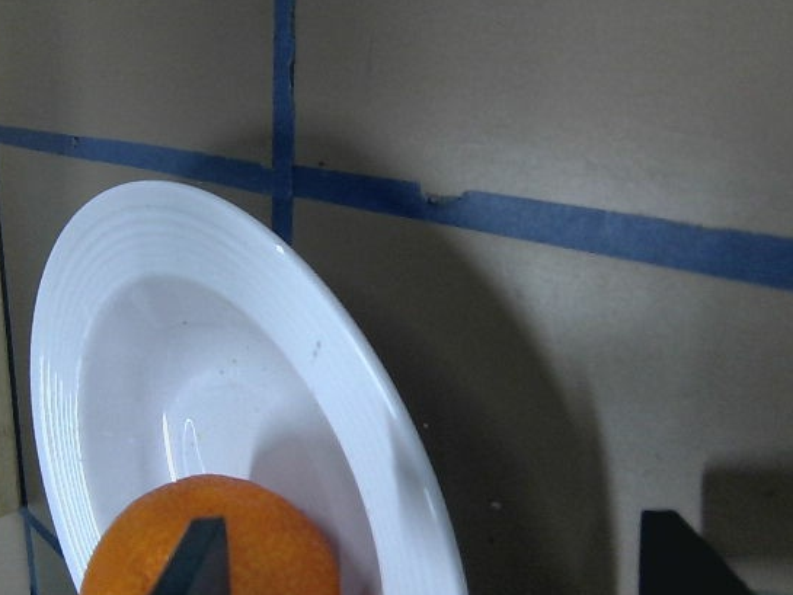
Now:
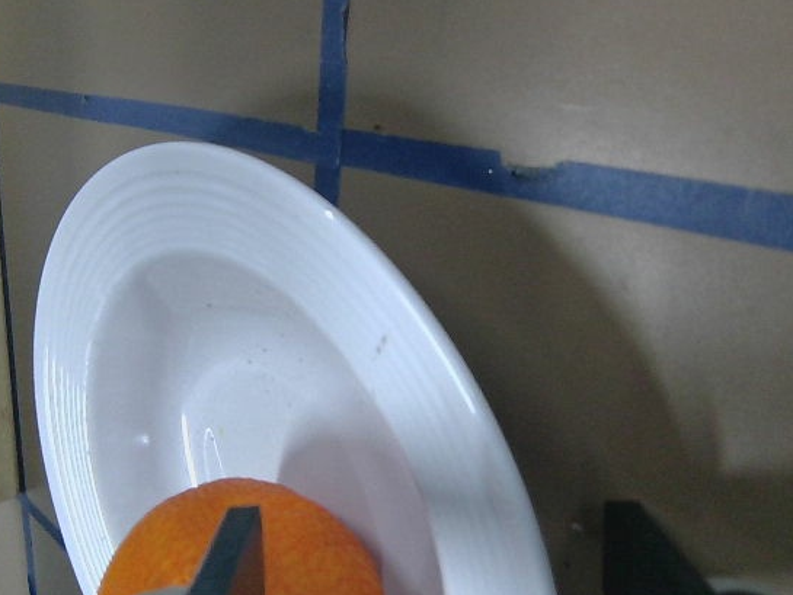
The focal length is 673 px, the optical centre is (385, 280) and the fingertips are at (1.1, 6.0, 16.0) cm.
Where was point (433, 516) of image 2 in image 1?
[369, 508]
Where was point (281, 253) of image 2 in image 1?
[238, 276]
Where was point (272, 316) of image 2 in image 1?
[239, 331]
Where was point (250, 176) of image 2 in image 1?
[212, 212]
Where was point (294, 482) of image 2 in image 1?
[264, 477]
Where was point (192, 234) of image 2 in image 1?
[166, 260]
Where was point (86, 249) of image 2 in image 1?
[75, 274]
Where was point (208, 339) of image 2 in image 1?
[185, 352]
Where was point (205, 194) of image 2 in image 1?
[175, 226]
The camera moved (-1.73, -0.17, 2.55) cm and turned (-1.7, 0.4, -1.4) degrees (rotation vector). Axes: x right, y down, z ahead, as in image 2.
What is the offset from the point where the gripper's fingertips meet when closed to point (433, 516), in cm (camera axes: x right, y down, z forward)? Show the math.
Match in image 1: (369, 508)
Lens distortion: small
Corrected for the turn = (369, 508) rotated by (1.7, -0.4, 1.4) degrees = (359, 485)
Shift in x = 359 - 433 = -74 px
Pixels from centre = 359 - 385 = -26 px
Depth = (focal length * move right - pixels from centre * move ahead) / shift = (673 * (-1.73) - (-26) * 2.55) / (-74) = (-1164.29 - (-66.3)) / (-74) = -1097.99 / (-74) = 14.8 cm
Right of the camera = (x - centre x) * depth / focal length = (433 - 385) * 14.8 / 673 = 1.1 cm
Down from the camera = (y - centre y) * depth / focal length = (516 - 280) * 14.8 / 673 = 5.2 cm
Offset = (right, down, depth) - fingertips = (1.1, 5.2, 14.8) - (1.1, 6.0, 16.0) = (0.0, -0.8, -1.2) cm
Would the fingertips close on that exact spot? yes
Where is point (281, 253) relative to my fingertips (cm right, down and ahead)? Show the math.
Match in image 1: (238, 276)
Lens distortion: small
Corrected for the turn = (238, 276) rotated by (1.7, -0.4, 1.4) degrees = (233, 252)
Shift in x = 233 - 281 = -48 px
Pixels from centre = 233 - 385 = -152 px
Depth = (focal length * move right - pixels from centre * move ahead) / shift = (673 * (-1.73) - (-152) * 2.55) / (-48) = (-1164.29 - (-387.6)) / (-48) = -776.69 / (-48) = 16.2 cm
Right of the camera = (x - centre x) * depth / focal length = (281 - 385) * 16.2 / 673 = -2.5 cm
Down from the camera = (y - centre y) * depth / focal length = (253 - 280) * 16.2 / 673 = -0.6 cm
Offset = (right, down, depth) - fingertips = (-2.5, -0.6, 16.2) - (1.1, 6.0, 16.0) = (-3.6, -6.6, 0.2) cm
Would the fingertips close on that exact spot? no
